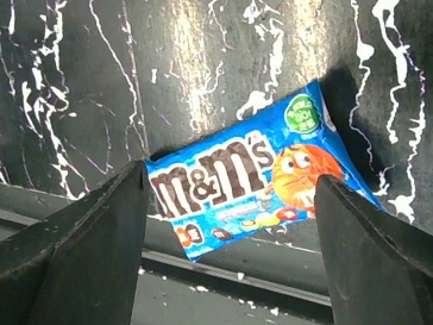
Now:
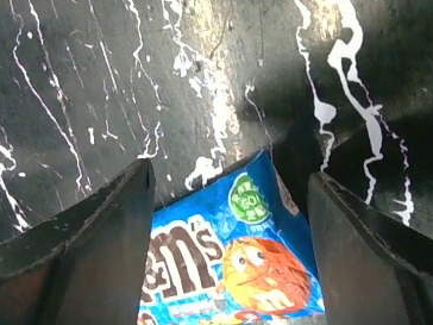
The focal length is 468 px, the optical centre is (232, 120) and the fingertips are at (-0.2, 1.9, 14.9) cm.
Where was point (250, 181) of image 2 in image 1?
[305, 99]
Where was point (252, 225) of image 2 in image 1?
[303, 134]
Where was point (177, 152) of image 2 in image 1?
[234, 88]
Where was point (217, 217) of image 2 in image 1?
[272, 130]
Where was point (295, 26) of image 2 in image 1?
out of view
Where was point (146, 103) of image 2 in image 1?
[213, 46]
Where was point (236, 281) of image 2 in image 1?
[282, 182]
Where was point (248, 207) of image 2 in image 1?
[301, 120]
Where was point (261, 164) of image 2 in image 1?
[311, 91]
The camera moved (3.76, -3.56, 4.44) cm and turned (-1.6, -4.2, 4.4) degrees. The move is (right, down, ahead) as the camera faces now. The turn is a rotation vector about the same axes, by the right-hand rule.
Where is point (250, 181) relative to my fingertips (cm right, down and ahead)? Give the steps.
Same point in image 1: (305, 99)
Lens distortion: small
Corrected for the turn = (305, 99) rotated by (1.6, 4.2, -4.4) degrees = (338, 79)
Parallax in y = 79 - 181 = -102 px
Pixels from centre = 79 - 120 = -41 px
Depth = (focal length × move down - pixels from centre × move ahead) / parallax = (468 × (-3.56) - (-41) × 4.44) / (-102) = (-1666.08 - (-182.04)) / (-102) = -1484.04 / (-102) = 14.5 cm
Right of the camera = (x - centre x) × depth / focal length = (250 - 232) × 14.5 / 468 = 0.6 cm
Down from the camera = (y - centre y) × depth / focal length = (181 - 120) × 14.5 / 468 = 1.9 cm
From the fingertips = (right, down, depth) - fingertips = (0.6, 1.9, 14.5) - (-0.2, 1.9, 14.9) = (0.8, 0.0, -0.4) cm
If I closed now, would that point be between the fingertips? yes
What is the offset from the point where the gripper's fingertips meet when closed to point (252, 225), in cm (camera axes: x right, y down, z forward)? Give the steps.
Same point in image 1: (303, 134)
Lens distortion: small
Corrected for the turn = (303, 134) rotated by (1.6, 4.2, -4.4) degrees = (339, 114)
Parallax in y = 114 - 225 = -111 px
Pixels from centre = 114 - 120 = -6 px
Depth = (focal length × move down - pixels from centre × move ahead) / parallax = (468 × (-3.56) - (-6) × 4.44) / (-111) = (-1666.08 - (-26.64)) / (-111) = -1639.44 / (-111) = 14.8 cm
Right of the camera = (x - centre x) × depth / focal length = (252 - 232) × 14.8 / 468 = 0.6 cm
Down from the camera = (y - centre y) × depth / focal length = (225 - 120) × 14.8 / 468 = 3.3 cm
From the fingertips = (right, down, depth) - fingertips = (0.6, 3.3, 14.8) - (-0.2, 1.9, 14.9) = (0.8, 1.4, -0.1) cm
If I closed now, would that point be between the fingertips? yes
